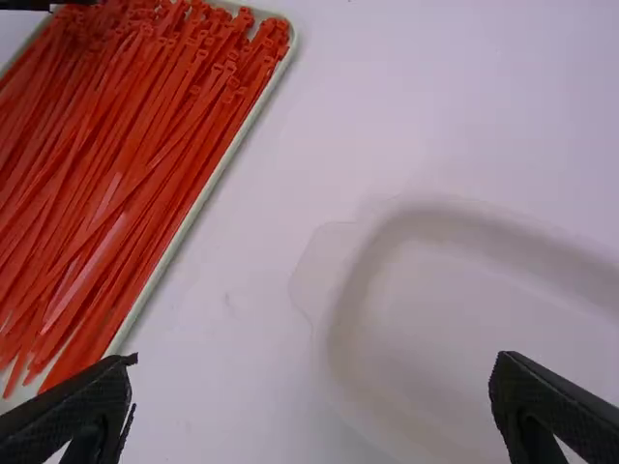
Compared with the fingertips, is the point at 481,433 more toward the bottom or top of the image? Bottom.
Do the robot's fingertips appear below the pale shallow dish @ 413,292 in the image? Yes.
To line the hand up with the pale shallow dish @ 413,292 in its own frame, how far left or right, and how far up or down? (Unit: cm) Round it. right: 7, down: 7
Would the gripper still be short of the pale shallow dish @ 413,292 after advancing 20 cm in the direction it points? No.
